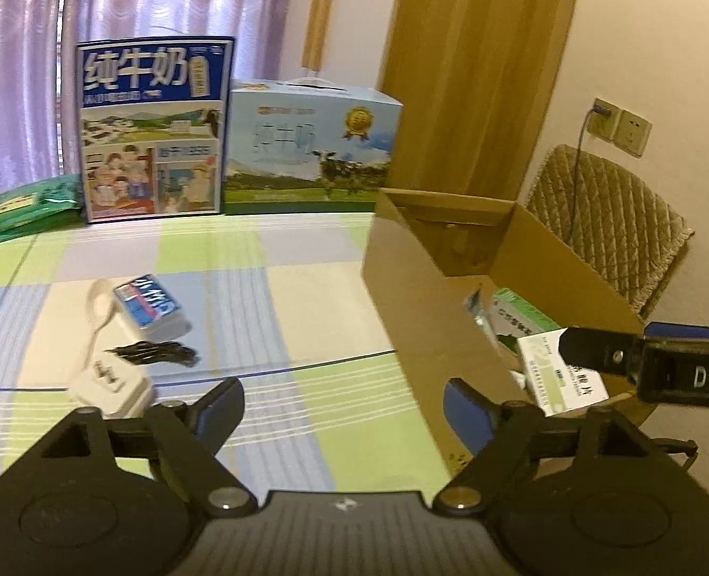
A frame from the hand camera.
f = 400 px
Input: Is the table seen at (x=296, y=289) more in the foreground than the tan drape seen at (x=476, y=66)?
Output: yes
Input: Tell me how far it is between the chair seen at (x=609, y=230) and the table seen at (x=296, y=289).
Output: Somewhere around 68.8 cm.
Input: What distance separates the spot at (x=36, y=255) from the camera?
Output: Its depth is about 42.6 cm.
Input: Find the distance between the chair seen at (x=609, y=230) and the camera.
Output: About 73.2 cm.
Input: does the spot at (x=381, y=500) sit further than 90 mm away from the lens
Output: no
